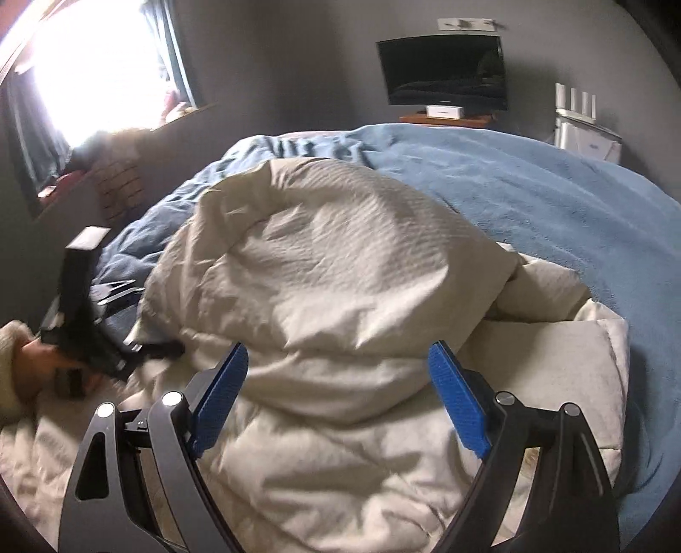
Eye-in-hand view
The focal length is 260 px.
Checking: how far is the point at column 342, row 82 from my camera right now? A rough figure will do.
approximately 1.43 m
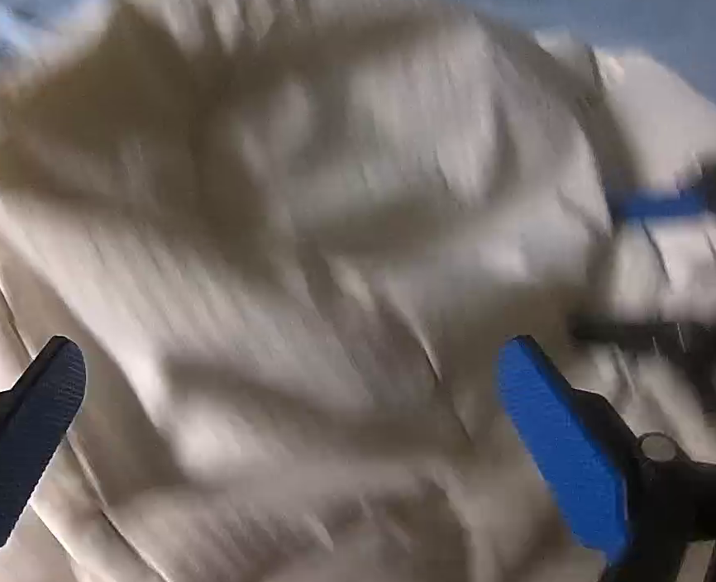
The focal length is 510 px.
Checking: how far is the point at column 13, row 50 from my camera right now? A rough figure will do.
approximately 0.35 m
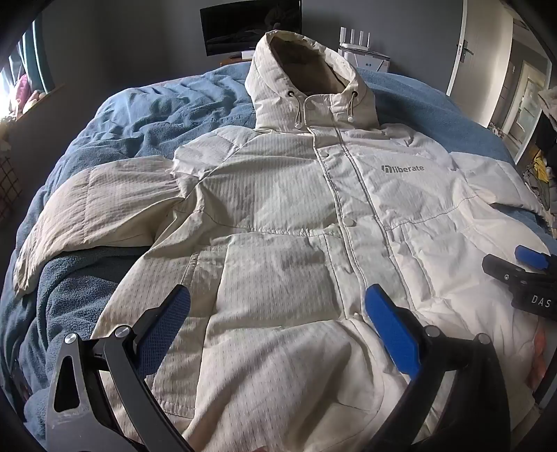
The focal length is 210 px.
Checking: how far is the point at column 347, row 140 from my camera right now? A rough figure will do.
approximately 0.35 m
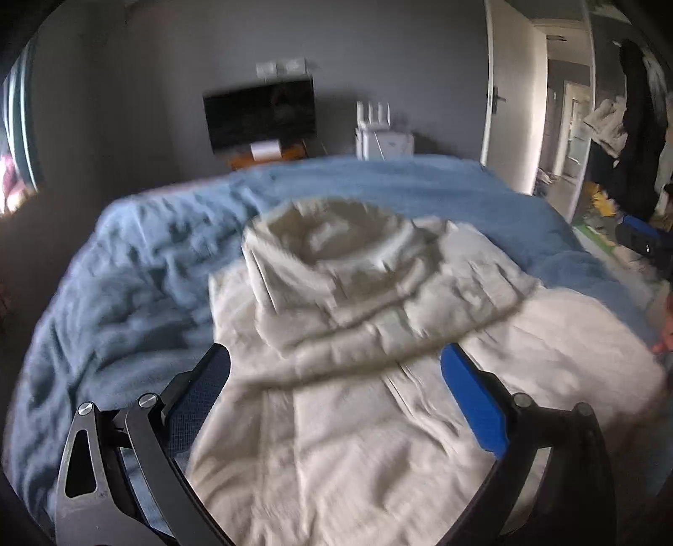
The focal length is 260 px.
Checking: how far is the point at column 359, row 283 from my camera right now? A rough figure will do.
approximately 0.33 m
